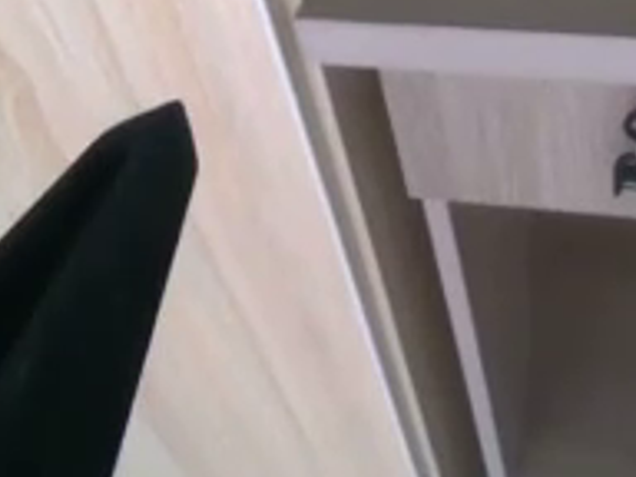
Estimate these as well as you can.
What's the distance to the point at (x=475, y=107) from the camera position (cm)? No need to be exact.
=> Approx. 54cm
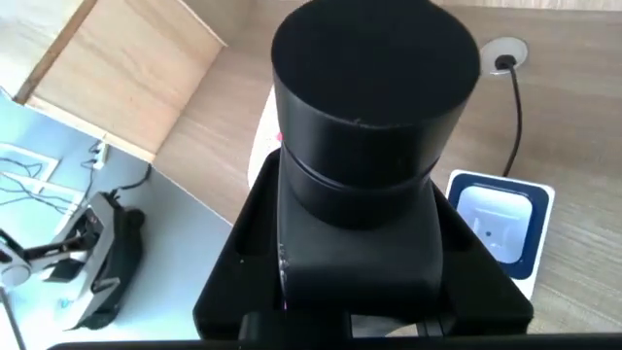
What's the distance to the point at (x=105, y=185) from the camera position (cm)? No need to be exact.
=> Approx. 206cm
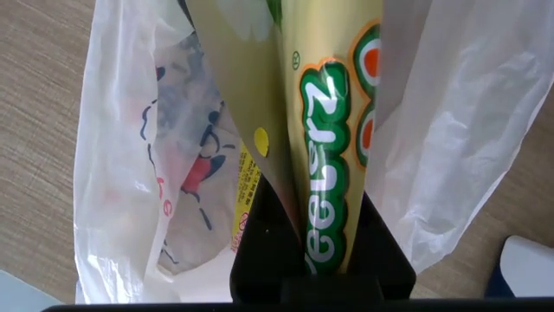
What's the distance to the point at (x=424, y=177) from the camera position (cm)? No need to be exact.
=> Approx. 15cm
